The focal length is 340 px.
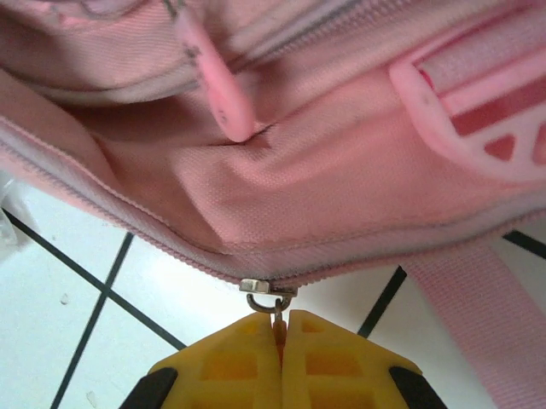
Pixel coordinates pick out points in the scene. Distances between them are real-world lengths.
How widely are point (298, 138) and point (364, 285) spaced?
0.06 metres

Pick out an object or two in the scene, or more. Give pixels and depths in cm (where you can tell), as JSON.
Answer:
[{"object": "pink strap", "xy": [478, 294], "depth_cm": 10.4}, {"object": "backpack", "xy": [324, 179]}, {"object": "pink plastic buckle", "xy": [478, 111]}]

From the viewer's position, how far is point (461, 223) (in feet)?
0.27

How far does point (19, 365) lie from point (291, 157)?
17.6 cm

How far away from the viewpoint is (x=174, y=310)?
0.14 metres

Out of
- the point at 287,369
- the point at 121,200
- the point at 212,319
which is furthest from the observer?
the point at 212,319

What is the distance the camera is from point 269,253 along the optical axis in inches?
3.42

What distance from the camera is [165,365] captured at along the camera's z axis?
0.213 ft

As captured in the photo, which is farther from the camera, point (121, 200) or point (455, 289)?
point (455, 289)

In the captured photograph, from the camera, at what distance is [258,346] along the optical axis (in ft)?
0.24

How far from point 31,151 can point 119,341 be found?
10.1 cm

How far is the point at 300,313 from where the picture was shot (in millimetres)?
87

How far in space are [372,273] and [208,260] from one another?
0.190 feet

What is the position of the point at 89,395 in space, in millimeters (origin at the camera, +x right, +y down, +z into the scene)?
(-85, 87, 154)

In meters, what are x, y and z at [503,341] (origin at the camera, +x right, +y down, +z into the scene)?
(0.071, 0.041, 0.103)

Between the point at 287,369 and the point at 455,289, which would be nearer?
the point at 287,369

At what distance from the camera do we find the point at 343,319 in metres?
0.12

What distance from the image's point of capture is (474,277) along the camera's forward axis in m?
0.10
